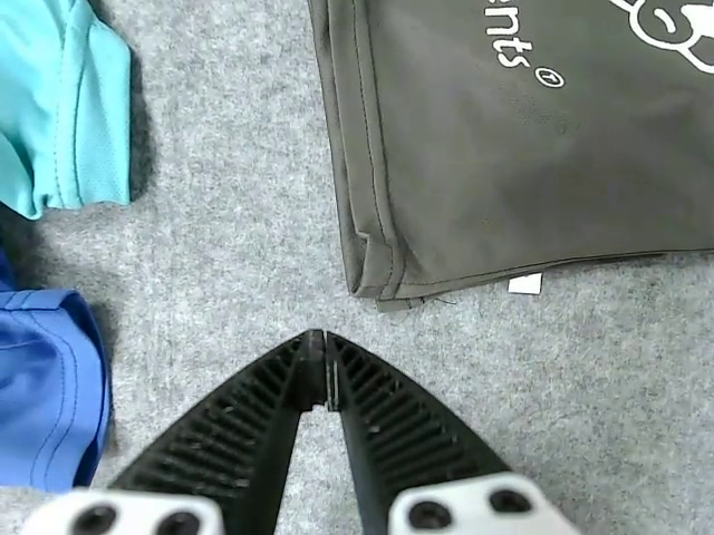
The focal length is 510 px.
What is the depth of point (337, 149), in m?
0.219
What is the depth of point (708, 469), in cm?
22.9
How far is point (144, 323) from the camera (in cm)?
22.9
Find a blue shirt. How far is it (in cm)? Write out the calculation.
Position in the image: (45, 390)
Edge pixels: (55, 290), (55, 490)
Span in the image = 490 - 290 = 200 px
Real span ≈ 8.2 cm
Distance = focal length * real span / span in the image = 510 * 8.2 / 200 = 20.9 cm
